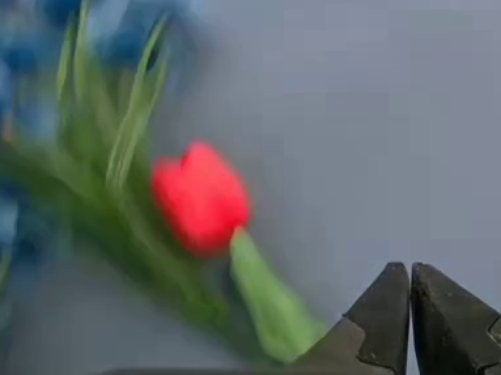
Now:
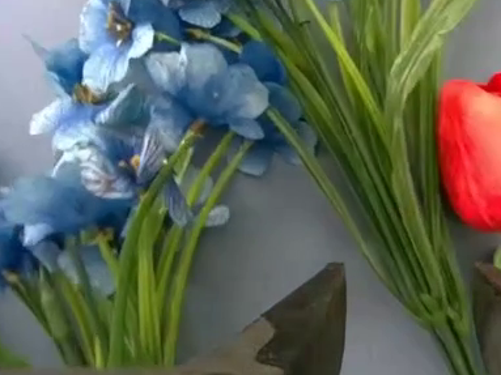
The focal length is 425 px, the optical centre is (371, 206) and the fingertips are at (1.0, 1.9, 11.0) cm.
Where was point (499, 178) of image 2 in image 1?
[205, 210]
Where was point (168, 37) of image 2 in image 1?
out of view
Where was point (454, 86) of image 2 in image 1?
[159, 160]
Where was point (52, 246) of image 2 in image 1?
out of view
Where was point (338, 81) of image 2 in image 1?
[75, 180]
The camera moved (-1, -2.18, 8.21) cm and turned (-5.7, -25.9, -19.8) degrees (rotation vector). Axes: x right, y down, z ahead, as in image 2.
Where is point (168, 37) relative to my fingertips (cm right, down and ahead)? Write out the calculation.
Same point in image 1: out of view, so can't triangulate
Depth by eye ≈ 11.2 cm
Right of the camera = (x - centre x) · depth / focal length = (168 - 371) · 11.2 / 425 = -5.3 cm
Down from the camera = (y - centre y) · depth / focal length = (37 - 206) · 11.2 / 425 = -4.5 cm
Offset = (right, down, depth) - fingertips = (-5.3, -4.5, 11.2) - (1.0, 1.9, 11.0) = (-6.3, -6.4, 0.2) cm
Between the fingers? no
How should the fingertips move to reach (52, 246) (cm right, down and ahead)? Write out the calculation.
Same point in image 1: out of view, so can't triangulate
Depth by eye ≈ 11.3 cm
Right of the camera = (x - centre x) · depth / focal length = (52 - 371) · 11.3 / 425 = -8.5 cm
Down from the camera = (y - centre y) · depth / focal length = (246 - 206) · 11.3 / 425 = 1.1 cm
Offset = (right, down, depth) - fingertips = (-8.5, 1.1, 11.3) - (1.0, 1.9, 11.0) = (-9.5, -0.8, 0.3) cm
Between the fingers? no
